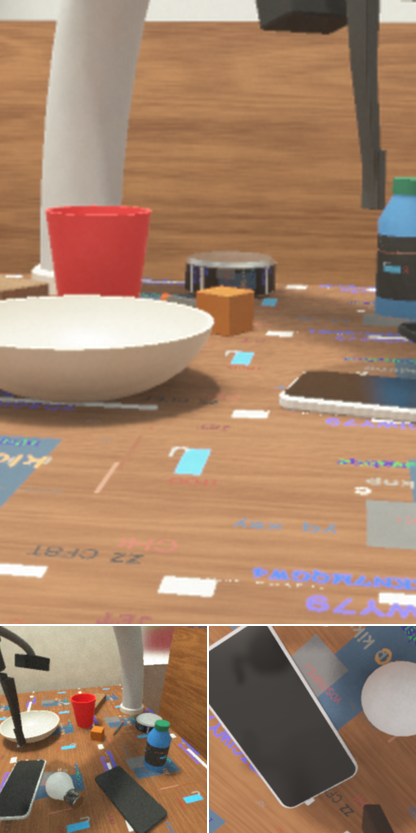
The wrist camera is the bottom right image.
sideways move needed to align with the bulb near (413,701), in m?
right 0.081 m
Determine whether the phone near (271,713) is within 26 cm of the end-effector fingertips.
yes
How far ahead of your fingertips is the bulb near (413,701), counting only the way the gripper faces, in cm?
~7.1 cm
